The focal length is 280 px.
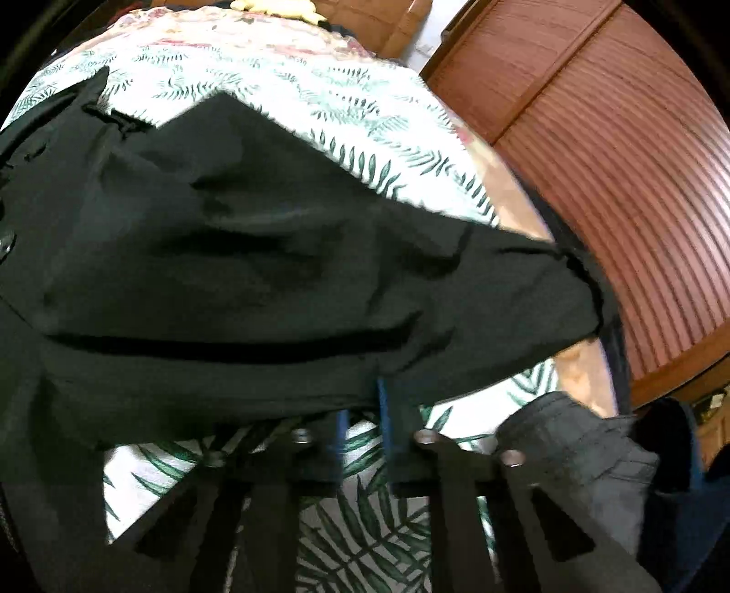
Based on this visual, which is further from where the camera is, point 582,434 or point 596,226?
point 596,226

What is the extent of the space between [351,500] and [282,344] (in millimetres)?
87

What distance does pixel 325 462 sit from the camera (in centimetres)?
7.5

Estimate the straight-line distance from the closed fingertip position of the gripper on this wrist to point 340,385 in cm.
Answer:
1.3

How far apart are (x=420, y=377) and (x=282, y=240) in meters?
0.115

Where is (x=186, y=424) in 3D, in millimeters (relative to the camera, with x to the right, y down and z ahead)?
(-78, 51, 101)

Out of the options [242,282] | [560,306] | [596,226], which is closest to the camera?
[242,282]

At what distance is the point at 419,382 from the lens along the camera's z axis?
0.158 m

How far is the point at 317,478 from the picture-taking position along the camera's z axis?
0.068 meters

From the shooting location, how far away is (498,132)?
1.897 ft

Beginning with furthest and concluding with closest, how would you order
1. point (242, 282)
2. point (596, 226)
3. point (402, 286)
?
point (596, 226) > point (402, 286) > point (242, 282)

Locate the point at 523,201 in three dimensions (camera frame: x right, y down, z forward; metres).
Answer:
(0.252, -0.170, 0.365)

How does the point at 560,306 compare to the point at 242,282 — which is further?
the point at 560,306

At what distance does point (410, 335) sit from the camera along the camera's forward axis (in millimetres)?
170

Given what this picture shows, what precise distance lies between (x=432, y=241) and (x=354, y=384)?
5.27 inches

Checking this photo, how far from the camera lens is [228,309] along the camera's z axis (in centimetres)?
12.8

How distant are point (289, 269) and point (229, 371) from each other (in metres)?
0.066

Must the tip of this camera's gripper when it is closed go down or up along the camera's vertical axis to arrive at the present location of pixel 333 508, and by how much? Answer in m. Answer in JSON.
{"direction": "down", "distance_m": 0.062}

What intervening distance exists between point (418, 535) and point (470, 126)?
0.934 meters

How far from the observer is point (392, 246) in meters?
0.194

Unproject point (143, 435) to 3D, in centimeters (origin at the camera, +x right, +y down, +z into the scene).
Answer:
(-9.7, 5.5, 8.8)

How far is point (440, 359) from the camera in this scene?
17.1 cm

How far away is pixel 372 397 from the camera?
13.7 cm

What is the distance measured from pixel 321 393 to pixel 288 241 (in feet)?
0.296

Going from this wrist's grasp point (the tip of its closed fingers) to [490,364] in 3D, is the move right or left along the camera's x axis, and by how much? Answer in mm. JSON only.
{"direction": "right", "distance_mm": 89}

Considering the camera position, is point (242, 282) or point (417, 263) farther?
point (417, 263)

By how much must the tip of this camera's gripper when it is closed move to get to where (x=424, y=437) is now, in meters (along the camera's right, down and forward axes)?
(0.019, 0.005, -0.046)
